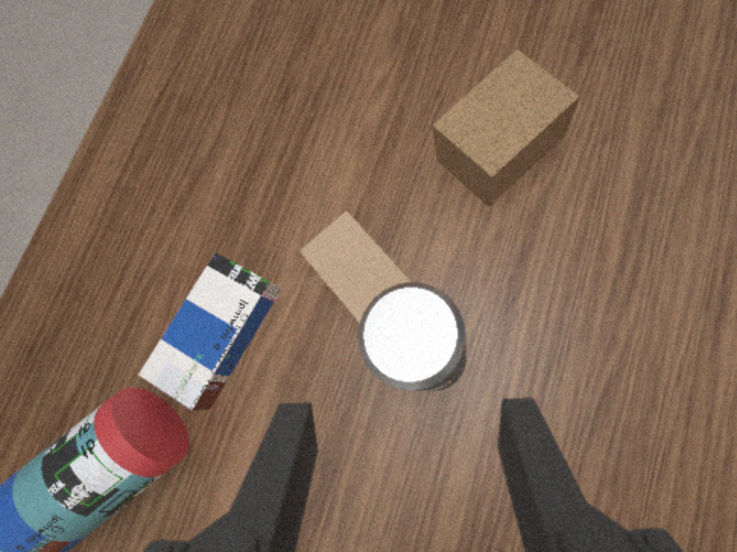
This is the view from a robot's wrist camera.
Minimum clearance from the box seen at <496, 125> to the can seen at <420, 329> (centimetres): 10.6
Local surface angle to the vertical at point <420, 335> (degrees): 90
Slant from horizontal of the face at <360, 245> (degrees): 0
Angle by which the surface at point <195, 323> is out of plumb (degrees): 90
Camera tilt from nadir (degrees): 20
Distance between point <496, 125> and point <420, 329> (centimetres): 18.8
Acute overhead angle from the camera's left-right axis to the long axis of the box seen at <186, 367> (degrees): 60
